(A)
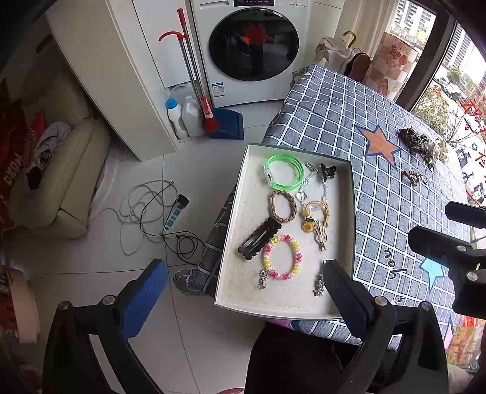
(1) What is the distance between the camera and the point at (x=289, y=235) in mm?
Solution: 303
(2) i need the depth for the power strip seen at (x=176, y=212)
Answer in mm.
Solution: 924
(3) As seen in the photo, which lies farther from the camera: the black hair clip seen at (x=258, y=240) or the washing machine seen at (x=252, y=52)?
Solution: washing machine
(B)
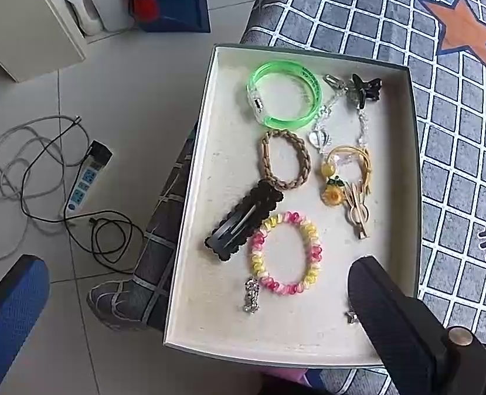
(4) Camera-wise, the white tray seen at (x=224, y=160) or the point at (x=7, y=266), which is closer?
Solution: white tray seen at (x=224, y=160)
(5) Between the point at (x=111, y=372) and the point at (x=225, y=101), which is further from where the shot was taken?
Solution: point at (x=111, y=372)
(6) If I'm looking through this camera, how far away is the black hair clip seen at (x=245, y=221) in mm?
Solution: 327
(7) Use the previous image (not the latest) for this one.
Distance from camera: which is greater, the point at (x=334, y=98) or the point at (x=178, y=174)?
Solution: point at (x=178, y=174)
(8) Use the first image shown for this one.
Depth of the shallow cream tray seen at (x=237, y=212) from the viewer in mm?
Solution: 332
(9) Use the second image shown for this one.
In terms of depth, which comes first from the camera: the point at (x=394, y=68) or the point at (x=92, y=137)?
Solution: point at (x=394, y=68)
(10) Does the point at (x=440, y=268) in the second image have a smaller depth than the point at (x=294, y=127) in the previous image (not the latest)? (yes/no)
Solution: yes
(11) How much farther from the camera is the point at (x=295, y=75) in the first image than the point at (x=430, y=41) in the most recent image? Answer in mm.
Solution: 170
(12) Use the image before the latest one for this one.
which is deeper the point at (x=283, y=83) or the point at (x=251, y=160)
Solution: point at (x=283, y=83)
